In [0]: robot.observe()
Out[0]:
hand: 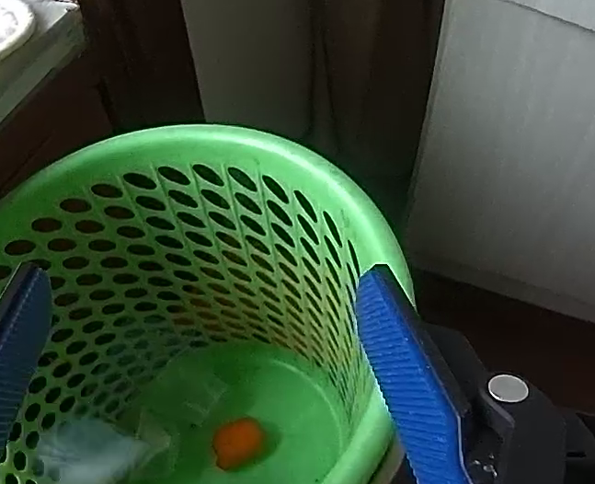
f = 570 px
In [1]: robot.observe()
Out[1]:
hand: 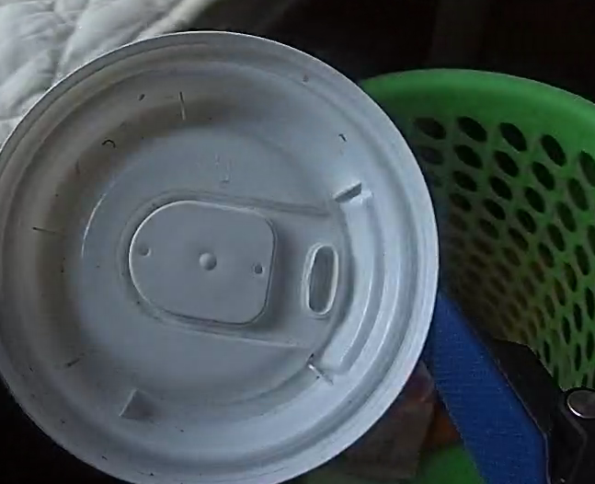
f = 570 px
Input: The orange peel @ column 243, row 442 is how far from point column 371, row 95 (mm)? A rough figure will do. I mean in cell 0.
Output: 501
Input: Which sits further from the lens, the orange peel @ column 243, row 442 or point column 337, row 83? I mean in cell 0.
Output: point column 337, row 83
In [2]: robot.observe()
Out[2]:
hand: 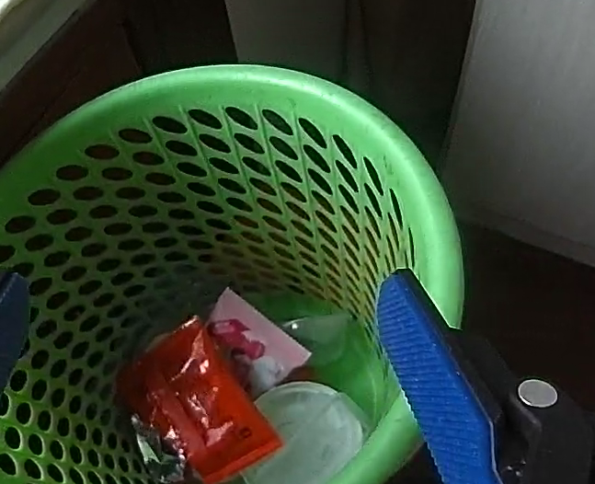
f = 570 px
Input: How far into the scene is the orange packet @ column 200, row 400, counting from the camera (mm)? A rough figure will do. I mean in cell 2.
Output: 388
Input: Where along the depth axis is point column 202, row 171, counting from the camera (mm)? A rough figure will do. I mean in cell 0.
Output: 346
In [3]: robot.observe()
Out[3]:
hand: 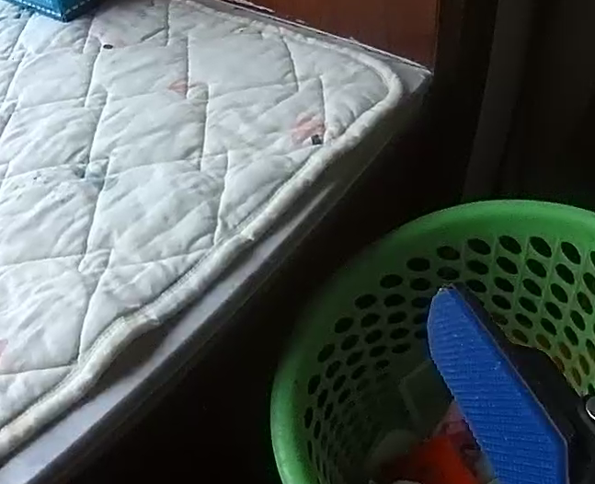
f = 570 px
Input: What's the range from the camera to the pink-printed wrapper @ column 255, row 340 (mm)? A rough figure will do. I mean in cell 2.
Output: 404
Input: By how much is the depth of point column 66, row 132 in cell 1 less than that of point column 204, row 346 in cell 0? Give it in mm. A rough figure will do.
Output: 387
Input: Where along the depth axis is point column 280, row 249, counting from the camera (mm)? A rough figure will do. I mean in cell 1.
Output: 120
